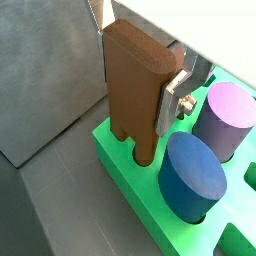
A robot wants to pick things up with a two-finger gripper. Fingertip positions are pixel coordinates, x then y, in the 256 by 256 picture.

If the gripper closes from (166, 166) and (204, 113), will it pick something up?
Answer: No

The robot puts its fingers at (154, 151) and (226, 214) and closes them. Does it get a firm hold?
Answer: Yes

